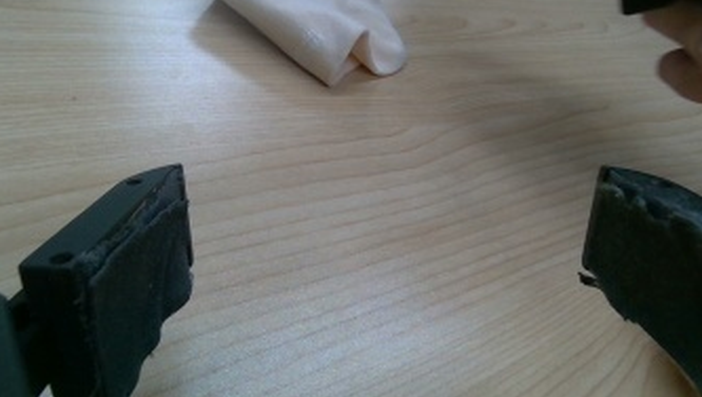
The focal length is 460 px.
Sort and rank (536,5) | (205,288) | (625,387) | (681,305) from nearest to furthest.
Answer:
(681,305) < (205,288) < (625,387) < (536,5)

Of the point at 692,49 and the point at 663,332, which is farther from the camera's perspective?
the point at 692,49

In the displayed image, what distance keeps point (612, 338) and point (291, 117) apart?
0.14 meters

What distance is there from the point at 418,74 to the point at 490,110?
41 mm

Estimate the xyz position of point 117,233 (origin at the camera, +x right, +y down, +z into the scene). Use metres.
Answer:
(-0.036, 0.005, 0.069)

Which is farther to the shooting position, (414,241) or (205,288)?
(414,241)

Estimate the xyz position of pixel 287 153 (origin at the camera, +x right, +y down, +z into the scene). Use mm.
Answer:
(-24, -17, 170)

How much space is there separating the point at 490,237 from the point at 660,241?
0.323ft

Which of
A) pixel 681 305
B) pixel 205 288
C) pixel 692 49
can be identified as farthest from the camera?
pixel 692 49

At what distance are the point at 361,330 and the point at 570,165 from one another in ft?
0.49

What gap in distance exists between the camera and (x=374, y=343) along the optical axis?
0.13 metres

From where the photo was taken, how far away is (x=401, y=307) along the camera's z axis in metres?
0.14

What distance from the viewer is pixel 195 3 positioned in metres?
0.22

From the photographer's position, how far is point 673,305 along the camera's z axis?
0.07 metres

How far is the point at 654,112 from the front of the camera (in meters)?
0.30

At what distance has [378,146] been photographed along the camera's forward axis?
7.43 inches

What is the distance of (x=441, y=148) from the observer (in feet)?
0.66

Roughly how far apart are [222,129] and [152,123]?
0.02 metres

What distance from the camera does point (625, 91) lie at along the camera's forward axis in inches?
12.06

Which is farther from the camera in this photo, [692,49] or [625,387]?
[692,49]

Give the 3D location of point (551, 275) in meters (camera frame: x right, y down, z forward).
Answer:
(0.074, 0.028, 0.172)

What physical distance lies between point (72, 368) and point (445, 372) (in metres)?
0.10

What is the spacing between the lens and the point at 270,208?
15.1cm
